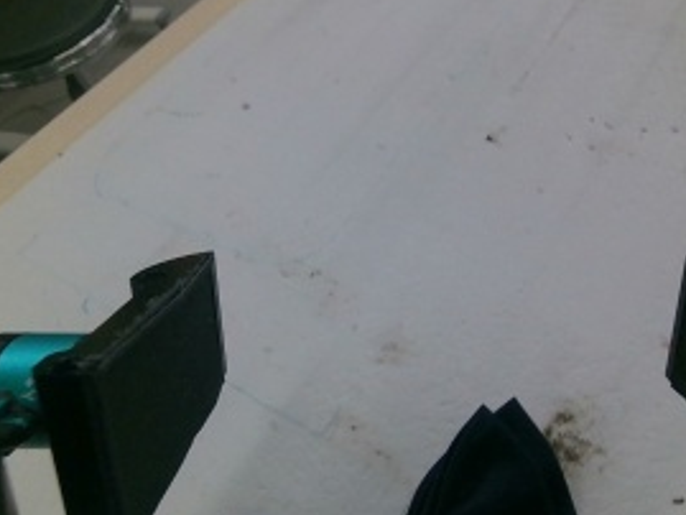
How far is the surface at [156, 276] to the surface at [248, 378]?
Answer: 15.3 centimetres
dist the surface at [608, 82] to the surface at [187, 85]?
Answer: 26.4 centimetres
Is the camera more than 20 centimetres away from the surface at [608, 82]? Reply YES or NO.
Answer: YES
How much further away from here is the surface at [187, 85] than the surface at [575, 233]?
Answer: 14.3 centimetres
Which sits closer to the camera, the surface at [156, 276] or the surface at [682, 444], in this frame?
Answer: the surface at [156, 276]
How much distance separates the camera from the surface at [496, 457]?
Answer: 17.6 centimetres
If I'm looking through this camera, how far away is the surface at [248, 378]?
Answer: 23.6 centimetres
